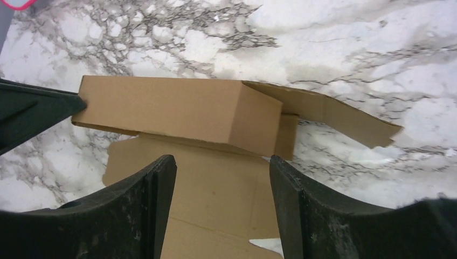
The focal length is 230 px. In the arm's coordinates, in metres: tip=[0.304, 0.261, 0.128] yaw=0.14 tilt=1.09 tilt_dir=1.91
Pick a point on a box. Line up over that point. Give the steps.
Box: at (217, 122)
Spot straight below the gripper: (262, 165)
Offset right in the image ≈ -0.007 m
Offset up in the image ≈ 0.027 m
Image right, in the arm's axes = (cos(yaw), sin(yaw)) = (cos(0.14), sin(0.14)) = (0.990, 0.140)
Image up, in the arm's axes = (-sin(yaw), cos(yaw)) = (-0.140, 0.990)
Move = offset right · image right + offset up · image up = -0.007 · (0.990, 0.140) + 0.027 · (-0.140, 0.990) = (-0.011, 0.026) m
Goal = tip + move = (0.304, 0.261) + (-0.011, 0.026) = (0.293, 0.287) m
Length of the move = √((-0.011)² + 0.026²) = 0.028 m
Lined up before moving (within 0.02 m)? 0.028 ≥ 0.02, so no
